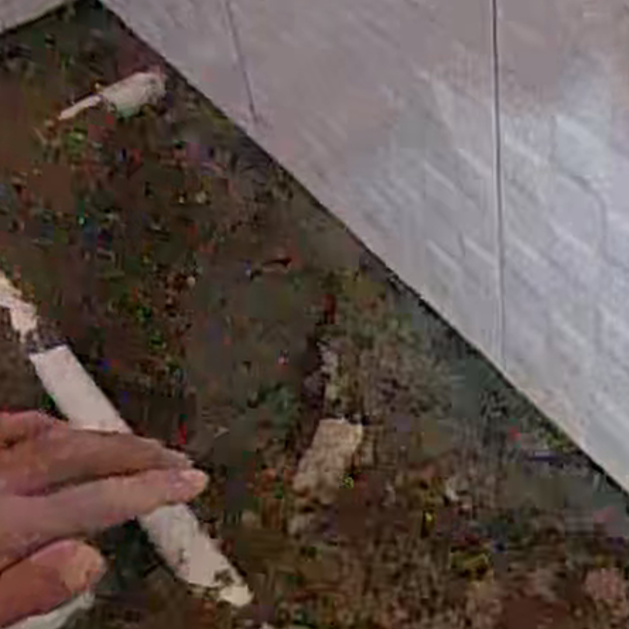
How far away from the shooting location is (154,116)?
2.730 ft

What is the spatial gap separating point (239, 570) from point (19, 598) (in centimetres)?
12.6

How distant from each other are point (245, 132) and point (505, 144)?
1.095 ft

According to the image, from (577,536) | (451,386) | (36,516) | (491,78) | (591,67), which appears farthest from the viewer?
(451,386)

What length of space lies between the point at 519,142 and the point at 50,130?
1.529 ft

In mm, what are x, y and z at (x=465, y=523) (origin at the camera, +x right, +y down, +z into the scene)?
(83, 115, 604)

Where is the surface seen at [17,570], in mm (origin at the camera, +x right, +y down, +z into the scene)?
(-127, 110, 490)

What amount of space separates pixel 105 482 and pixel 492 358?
0.214 meters

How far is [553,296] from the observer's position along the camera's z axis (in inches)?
19.60

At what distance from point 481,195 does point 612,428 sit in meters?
0.125

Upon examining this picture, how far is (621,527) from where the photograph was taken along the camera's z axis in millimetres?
562

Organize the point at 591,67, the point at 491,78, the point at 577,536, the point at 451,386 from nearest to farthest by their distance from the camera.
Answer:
1. the point at 591,67
2. the point at 491,78
3. the point at 577,536
4. the point at 451,386

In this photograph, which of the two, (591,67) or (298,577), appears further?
(298,577)

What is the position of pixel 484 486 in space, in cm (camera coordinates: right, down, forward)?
(9.5, 9.7, 61.9)

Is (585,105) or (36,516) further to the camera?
(36,516)

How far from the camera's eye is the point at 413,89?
1.769ft

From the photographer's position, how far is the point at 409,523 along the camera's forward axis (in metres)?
0.617

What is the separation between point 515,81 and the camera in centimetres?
44.0

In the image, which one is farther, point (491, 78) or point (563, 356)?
point (563, 356)

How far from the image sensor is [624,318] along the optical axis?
455 millimetres

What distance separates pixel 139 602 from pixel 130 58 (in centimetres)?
48.6

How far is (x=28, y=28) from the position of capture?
91.9 cm

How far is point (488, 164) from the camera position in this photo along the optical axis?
499mm
